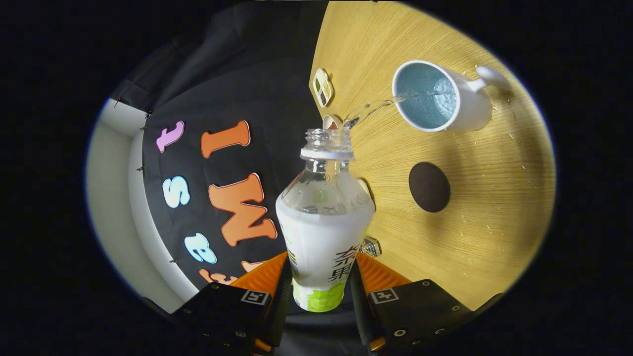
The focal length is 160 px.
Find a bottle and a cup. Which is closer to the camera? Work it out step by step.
Bottle: at (324, 233), depth ≈ 7.8 cm
Cup: at (435, 96), depth ≈ 14.1 cm
Compare the depths: 7.8 < 14.1
Closer to the camera: bottle
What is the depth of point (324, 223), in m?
0.077
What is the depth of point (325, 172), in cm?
9.0
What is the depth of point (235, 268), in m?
0.732
